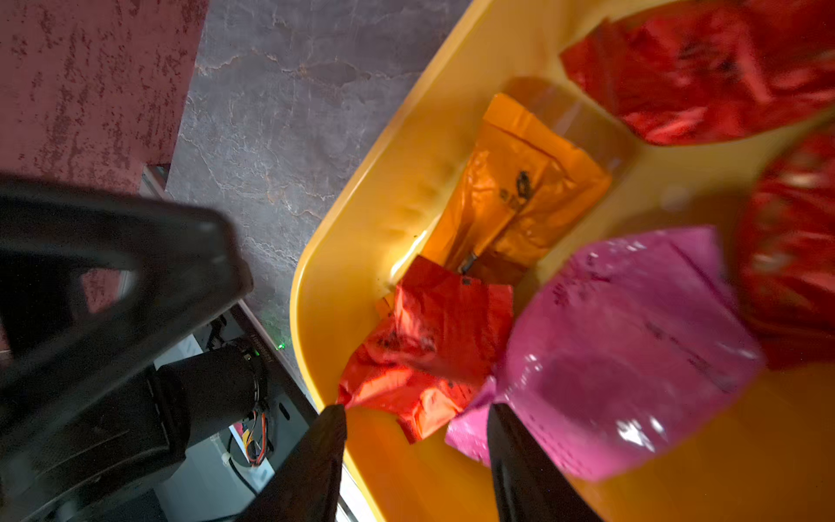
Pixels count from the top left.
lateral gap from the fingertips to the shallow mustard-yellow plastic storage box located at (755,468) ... 10.2 centimeters right
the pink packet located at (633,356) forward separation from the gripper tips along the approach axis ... 1.3 centimeters
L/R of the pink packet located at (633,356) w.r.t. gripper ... Right
